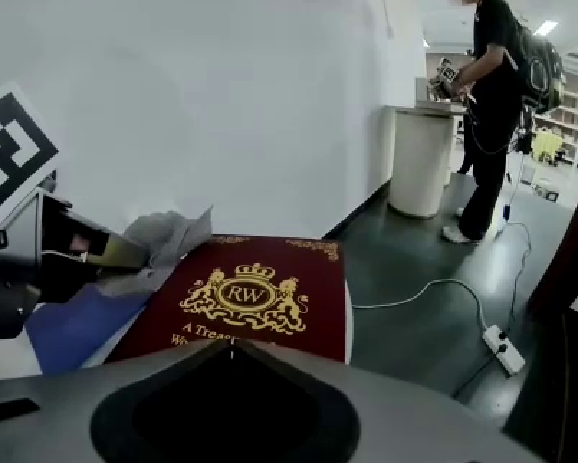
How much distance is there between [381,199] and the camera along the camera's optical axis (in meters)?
1.813

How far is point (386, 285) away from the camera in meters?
1.071

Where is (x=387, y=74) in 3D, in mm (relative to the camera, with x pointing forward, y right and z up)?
(1476, 813, 1182)

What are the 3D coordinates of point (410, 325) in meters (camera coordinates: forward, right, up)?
(0.882, 0.535, -0.391)

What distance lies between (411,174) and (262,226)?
1.189 metres

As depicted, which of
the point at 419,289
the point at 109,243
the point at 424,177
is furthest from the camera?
the point at 424,177

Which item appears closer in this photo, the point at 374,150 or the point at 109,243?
the point at 109,243

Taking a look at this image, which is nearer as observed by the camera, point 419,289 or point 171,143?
point 171,143

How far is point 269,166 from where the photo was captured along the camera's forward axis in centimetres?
79.3

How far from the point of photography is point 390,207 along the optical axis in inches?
66.33

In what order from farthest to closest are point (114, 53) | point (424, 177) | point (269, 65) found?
point (424, 177)
point (269, 65)
point (114, 53)

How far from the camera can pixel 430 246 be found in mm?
1298

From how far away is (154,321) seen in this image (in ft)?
0.456

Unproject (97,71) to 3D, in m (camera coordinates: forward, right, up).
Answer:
(0.292, -0.393, 0.367)

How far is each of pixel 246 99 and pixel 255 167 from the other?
0.228 m

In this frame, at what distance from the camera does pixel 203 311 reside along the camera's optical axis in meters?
0.149

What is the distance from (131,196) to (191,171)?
184 mm

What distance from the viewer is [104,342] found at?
0.151m

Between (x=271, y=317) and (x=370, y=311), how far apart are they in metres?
0.940

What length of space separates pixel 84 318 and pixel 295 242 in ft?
0.843

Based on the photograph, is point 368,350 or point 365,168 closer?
point 368,350

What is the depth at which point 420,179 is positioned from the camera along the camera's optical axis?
143.7 cm

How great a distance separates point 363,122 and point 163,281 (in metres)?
1.452
